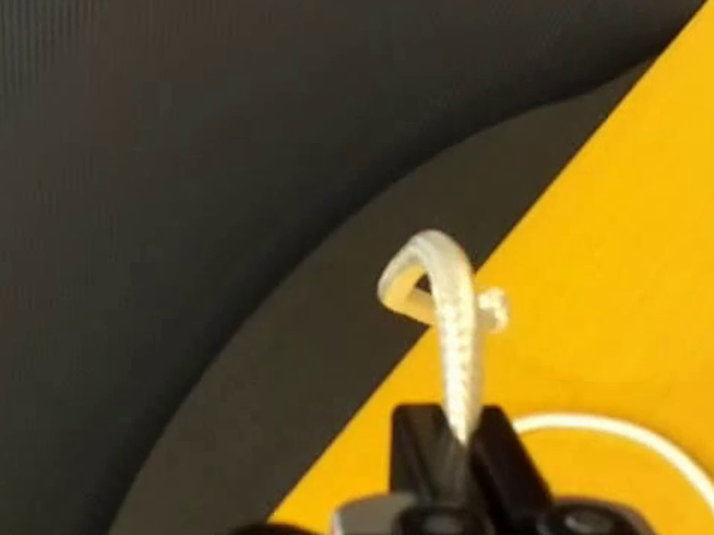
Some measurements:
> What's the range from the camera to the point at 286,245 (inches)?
It's 23.0 inches away.
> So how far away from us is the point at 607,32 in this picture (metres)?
Its depth is about 0.503 metres.
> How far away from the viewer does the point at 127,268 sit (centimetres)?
The camera is 50.7 centimetres from the point at 127,268.
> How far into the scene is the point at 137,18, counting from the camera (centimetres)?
Roughly 43.5 centimetres from the viewpoint.
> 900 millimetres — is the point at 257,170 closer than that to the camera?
Yes
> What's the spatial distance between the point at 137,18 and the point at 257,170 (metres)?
It's about 0.115 metres.
